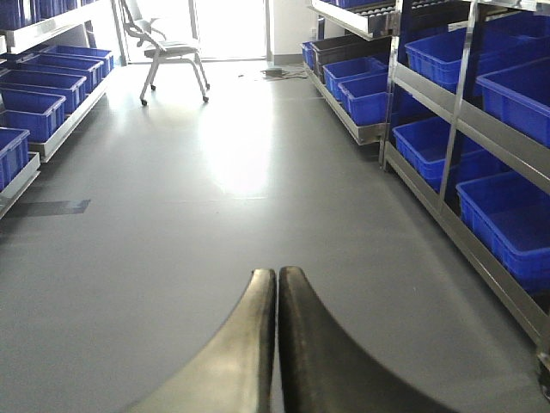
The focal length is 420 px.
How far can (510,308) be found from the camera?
1267mm

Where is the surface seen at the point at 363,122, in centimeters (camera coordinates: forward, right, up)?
(236.4, 48.7, 38.8)

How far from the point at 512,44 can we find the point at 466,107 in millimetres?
295

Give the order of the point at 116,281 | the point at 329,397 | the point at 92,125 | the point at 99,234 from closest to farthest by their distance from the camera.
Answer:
the point at 329,397
the point at 116,281
the point at 99,234
the point at 92,125

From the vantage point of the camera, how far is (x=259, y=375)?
0.068 metres

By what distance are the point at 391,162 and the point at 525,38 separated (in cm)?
85.8

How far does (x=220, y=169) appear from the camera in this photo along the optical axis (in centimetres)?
245.2

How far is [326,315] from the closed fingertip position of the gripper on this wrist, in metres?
0.034

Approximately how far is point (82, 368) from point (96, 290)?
0.360 meters

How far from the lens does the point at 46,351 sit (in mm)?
1317

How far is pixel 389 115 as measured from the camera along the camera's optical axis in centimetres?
222.0

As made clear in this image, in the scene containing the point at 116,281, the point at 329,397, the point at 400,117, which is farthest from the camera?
the point at 400,117

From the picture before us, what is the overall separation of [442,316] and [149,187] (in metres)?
1.561

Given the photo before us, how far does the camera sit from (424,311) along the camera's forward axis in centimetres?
142.0

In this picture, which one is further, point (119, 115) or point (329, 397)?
point (119, 115)

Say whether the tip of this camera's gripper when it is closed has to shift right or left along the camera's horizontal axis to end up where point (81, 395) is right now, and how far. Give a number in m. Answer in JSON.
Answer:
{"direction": "left", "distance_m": 0.529}

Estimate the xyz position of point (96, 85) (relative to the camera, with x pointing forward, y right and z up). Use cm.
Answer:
(329.2, -136.9, 82.2)

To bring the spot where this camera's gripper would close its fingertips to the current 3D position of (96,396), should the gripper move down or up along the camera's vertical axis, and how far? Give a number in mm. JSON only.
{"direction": "down", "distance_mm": 524}

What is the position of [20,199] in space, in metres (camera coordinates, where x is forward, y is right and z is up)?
(2.196, -1.303, -0.034)

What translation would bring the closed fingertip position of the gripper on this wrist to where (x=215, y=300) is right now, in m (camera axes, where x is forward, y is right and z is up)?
(1.375, -0.210, -0.349)

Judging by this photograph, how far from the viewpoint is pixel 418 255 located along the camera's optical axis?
1688 mm

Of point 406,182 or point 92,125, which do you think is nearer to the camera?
point 406,182

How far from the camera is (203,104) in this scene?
141.05 inches

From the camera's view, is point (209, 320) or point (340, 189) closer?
point (209, 320)

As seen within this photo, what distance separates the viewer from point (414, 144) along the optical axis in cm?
205.9

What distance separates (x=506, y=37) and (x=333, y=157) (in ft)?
4.005

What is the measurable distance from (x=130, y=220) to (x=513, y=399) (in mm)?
1610
